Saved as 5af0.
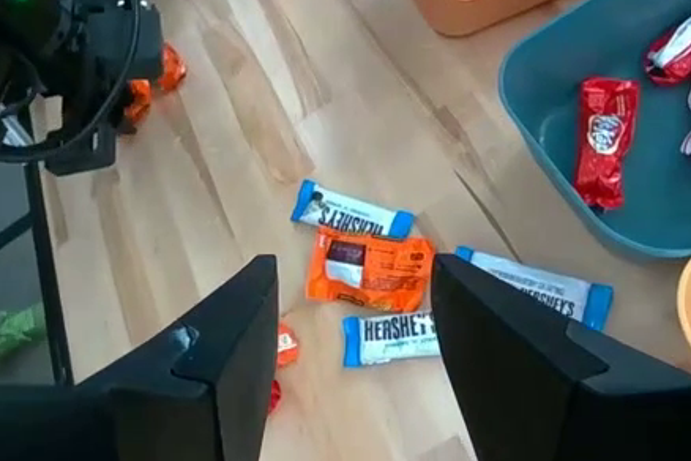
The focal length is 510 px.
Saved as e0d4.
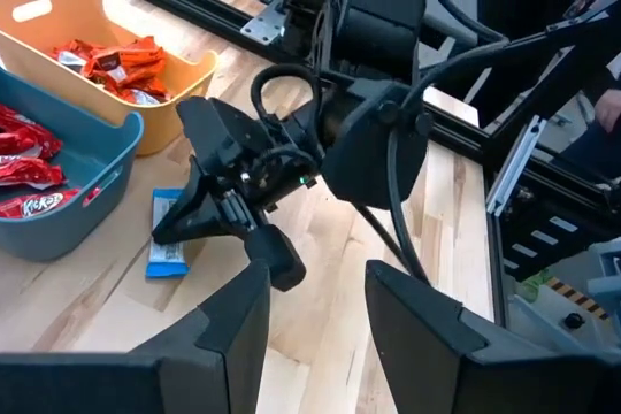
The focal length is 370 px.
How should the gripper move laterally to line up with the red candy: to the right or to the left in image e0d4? left
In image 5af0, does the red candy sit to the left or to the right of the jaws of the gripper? right
